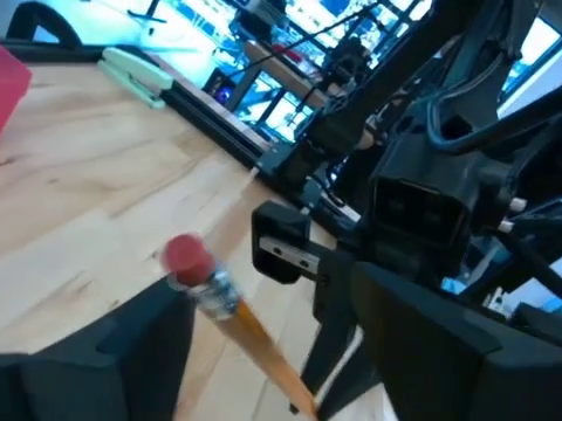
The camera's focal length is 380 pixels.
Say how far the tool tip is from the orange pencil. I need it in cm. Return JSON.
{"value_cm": 4.0}
